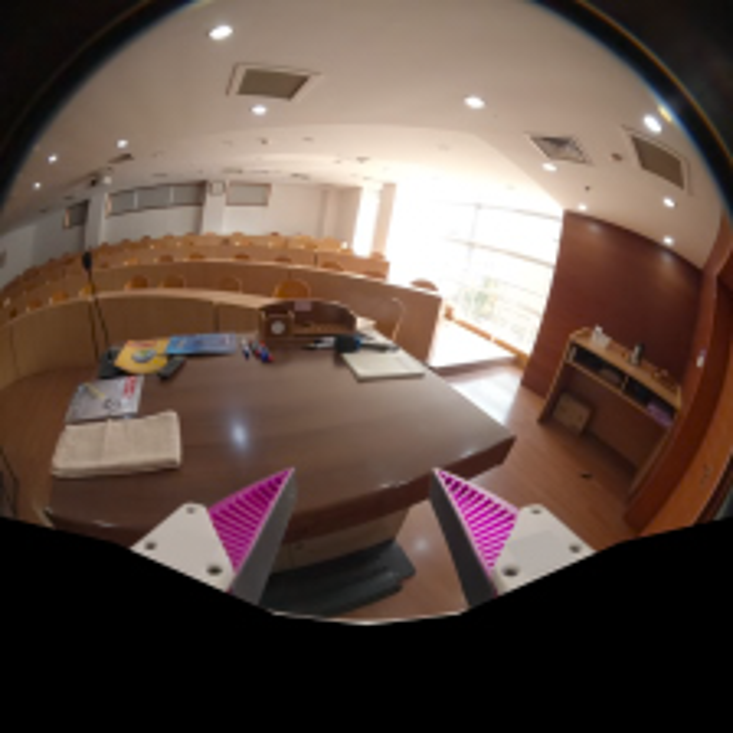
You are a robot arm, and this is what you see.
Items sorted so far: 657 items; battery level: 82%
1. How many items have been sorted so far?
657 items
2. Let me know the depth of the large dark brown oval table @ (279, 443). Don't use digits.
Two feet
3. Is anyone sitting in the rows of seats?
No, nobody
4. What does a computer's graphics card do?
It processes and produces the images that are shown on the screen.
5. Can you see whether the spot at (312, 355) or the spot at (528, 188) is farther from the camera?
The spot at (528, 188)
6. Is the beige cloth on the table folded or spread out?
Folded
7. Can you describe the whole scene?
A gripper with magenta-lined fingers faces a brown table in a lecture hall. The table holds a folded cloth, some printed items, pens and a wooden organizer. Behind it are curved rows of wooden seating, with bright windows to the right.
